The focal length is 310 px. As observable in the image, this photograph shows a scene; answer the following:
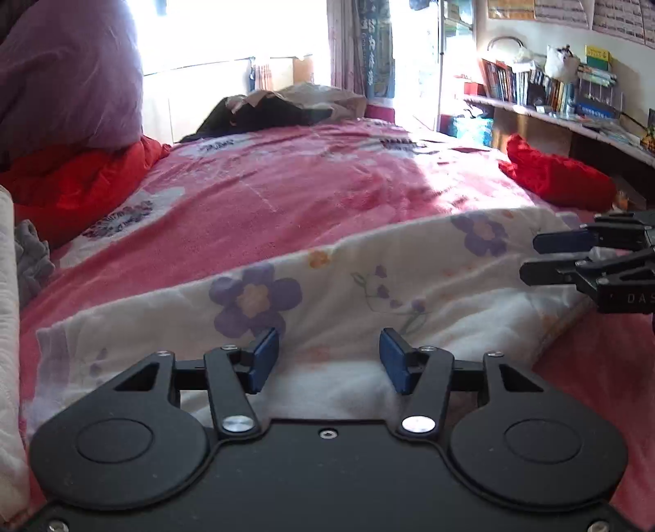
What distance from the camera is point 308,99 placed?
992 millimetres

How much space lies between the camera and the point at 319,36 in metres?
1.837

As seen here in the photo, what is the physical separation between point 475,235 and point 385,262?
0.282 feet

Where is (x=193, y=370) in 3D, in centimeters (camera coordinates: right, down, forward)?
(-4.6, 3.6, 9.1)

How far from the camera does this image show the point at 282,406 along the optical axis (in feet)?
0.432

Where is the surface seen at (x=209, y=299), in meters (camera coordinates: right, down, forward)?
(-0.070, 0.021, 0.170)

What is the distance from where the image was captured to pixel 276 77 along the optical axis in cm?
299.7

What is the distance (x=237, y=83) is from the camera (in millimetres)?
2836

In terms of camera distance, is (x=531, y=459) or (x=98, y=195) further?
(x=98, y=195)

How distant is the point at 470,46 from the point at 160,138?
2.977 m

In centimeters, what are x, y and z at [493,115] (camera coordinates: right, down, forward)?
(82.8, -74.7, 124.1)

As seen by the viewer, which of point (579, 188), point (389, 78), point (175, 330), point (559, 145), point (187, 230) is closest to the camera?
point (175, 330)

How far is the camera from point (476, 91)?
53.71 inches

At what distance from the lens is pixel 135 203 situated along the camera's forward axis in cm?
42.2

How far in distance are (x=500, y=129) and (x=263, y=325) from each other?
140.5 centimetres

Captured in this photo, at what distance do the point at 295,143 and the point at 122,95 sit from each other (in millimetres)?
399

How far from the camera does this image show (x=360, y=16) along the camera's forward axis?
1717mm

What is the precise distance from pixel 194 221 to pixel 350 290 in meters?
0.230

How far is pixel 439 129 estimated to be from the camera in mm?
1623

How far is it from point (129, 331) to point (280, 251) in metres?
0.150

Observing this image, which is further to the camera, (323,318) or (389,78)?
(389,78)

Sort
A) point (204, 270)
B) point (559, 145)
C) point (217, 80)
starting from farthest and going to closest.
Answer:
point (217, 80), point (559, 145), point (204, 270)
